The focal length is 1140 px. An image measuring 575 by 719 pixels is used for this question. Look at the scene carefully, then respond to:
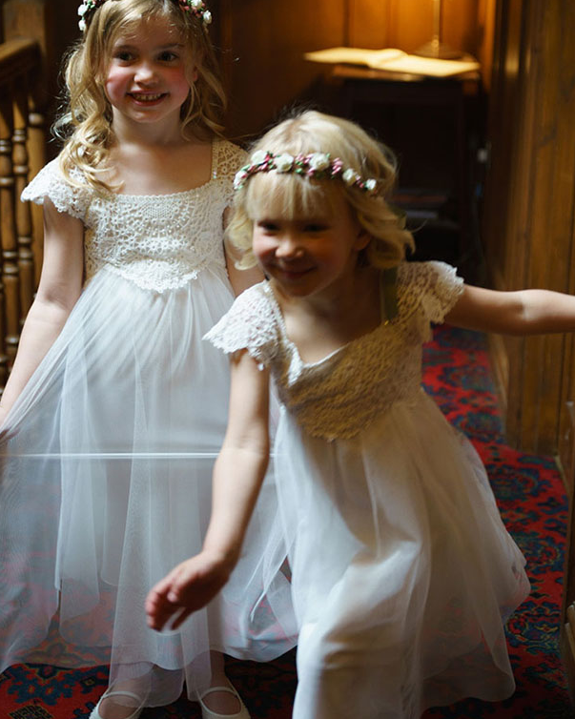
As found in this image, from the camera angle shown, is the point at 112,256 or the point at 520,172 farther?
the point at 520,172

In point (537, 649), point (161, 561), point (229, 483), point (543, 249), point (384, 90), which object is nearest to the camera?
point (229, 483)

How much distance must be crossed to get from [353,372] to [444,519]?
269mm

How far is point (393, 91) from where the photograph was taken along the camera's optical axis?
4.32 meters

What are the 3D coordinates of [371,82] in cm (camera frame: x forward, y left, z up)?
(432, -32, 106)

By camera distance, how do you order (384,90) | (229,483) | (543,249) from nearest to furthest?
(229,483), (543,249), (384,90)

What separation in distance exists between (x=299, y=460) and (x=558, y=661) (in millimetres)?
889

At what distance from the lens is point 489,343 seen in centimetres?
383

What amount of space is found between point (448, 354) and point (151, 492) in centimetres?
213

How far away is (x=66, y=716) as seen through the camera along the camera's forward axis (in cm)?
208

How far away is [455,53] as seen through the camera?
4510mm

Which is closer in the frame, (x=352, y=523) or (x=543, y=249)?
(x=352, y=523)

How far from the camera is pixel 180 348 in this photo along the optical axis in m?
1.96

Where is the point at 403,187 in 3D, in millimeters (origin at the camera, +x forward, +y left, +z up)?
(4764, -489, 723)

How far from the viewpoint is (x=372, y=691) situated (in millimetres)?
1562

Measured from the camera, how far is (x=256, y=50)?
4.75 metres

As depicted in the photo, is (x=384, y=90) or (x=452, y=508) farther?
(x=384, y=90)

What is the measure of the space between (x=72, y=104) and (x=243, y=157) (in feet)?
1.07

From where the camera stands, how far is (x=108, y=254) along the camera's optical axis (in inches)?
79.0

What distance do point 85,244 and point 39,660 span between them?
0.73m

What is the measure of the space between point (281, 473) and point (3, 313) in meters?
1.28

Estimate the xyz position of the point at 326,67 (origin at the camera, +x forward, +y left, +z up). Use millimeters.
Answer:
(4703, -164, 1219)

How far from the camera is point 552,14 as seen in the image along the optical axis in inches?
109
